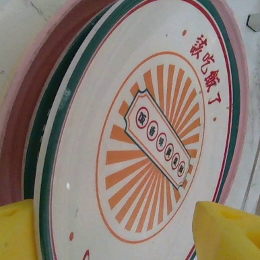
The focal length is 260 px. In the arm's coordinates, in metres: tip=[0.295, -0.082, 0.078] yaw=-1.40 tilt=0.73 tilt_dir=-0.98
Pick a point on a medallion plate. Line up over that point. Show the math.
Medallion plate: pixel (151, 139)
Going straight down, the gripper lands at: (89, 194)
Gap right in the picture ~ 0.047 m
Gap up in the picture ~ 0.013 m
Picture right, in the arm's axes = (cos(yaw), sin(yaw)) = (cos(-1.40), sin(-1.40)) = (0.170, -0.985)
Picture up, in the arm's axes = (-sin(yaw), cos(yaw)) = (0.985, 0.170)
Move = gap right * picture right + gap up * picture up = 0.047 * (0.170, -0.985) + 0.013 * (0.985, 0.170) = (0.021, -0.044) m
Target = tip + move = (0.295, -0.082) + (0.021, -0.044) = (0.316, -0.126) m
Length of the move = sqrt(0.021**2 + (-0.044)**2) = 0.049 m
Already lined up (within 0.02 m)? 0.049 >= 0.02, so no
